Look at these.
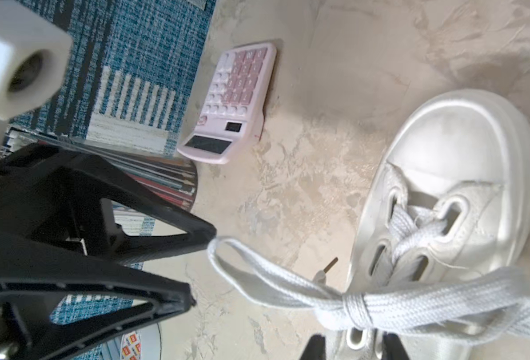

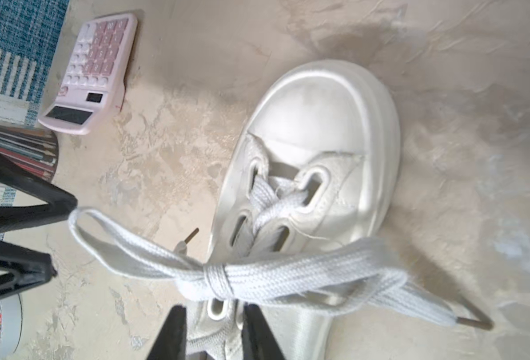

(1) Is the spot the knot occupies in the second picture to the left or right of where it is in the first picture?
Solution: left
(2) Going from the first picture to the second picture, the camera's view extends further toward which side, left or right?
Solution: right
